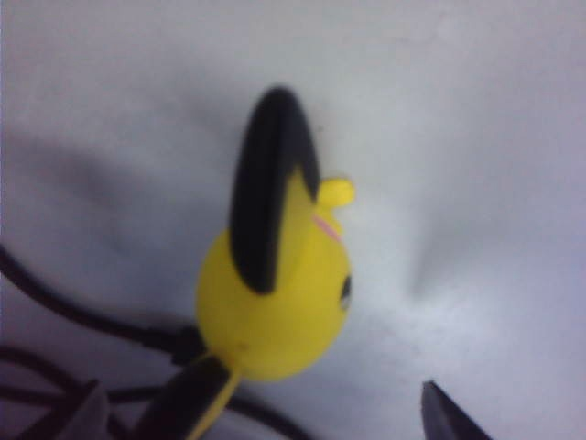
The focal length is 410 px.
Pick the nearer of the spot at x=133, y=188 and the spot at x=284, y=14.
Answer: It's the spot at x=284, y=14.
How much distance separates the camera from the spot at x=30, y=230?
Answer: 13 centimeters from the camera.
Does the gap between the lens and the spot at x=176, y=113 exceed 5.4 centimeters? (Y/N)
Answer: Y
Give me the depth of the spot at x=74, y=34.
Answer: 10 centimeters.
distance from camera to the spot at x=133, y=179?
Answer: The depth is 11 centimeters.
